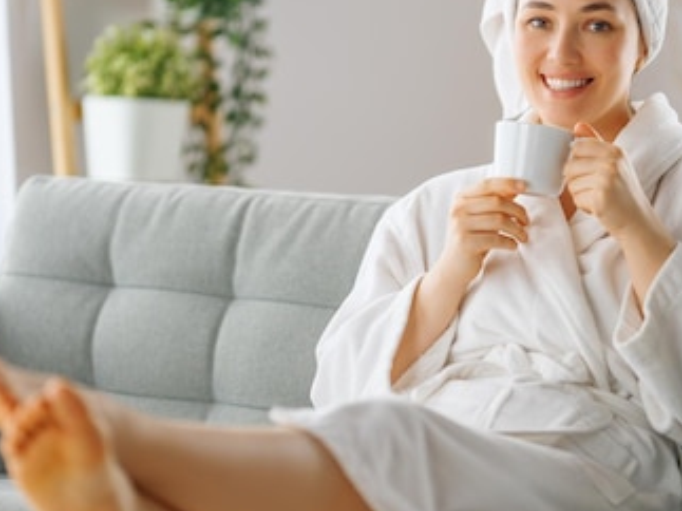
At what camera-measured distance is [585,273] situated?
2428 mm

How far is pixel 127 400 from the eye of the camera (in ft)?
9.57

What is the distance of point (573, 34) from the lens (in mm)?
2466

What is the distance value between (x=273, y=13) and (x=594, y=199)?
260 cm

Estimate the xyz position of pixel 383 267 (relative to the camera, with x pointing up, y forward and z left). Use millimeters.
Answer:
(-14, 2564, -50)

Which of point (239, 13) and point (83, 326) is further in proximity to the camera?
point (239, 13)

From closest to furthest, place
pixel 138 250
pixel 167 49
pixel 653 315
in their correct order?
pixel 653 315
pixel 138 250
pixel 167 49

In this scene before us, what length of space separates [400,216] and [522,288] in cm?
23

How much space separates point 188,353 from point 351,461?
87 cm

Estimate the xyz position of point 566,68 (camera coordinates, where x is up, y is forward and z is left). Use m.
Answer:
(0.21, 2.46, -0.26)

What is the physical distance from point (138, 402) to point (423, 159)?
7.65ft

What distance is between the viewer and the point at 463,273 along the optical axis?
2409mm

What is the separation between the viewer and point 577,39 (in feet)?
8.10

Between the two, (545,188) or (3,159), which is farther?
(3,159)

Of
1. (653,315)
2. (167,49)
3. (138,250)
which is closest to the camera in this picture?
(653,315)

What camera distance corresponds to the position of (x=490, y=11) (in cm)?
261

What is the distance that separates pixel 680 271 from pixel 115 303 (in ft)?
3.16

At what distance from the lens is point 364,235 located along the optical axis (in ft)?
9.08

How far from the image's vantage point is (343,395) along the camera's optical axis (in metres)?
2.50

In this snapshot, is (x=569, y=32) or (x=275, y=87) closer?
(x=569, y=32)

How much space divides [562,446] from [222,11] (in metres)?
2.16

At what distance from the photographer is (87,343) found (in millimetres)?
2978

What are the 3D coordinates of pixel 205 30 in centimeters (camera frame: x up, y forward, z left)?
(45, 435, 27)
